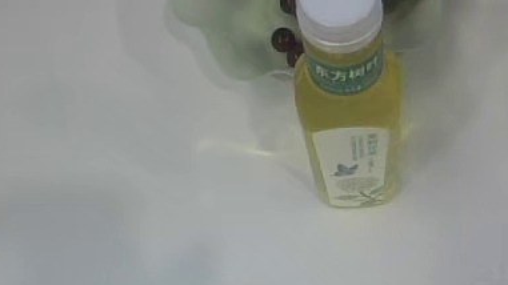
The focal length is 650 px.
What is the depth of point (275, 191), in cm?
48.5
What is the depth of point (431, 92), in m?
0.513
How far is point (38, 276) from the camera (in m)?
0.466
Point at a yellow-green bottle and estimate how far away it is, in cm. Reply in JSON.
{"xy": [347, 76], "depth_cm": 32.9}
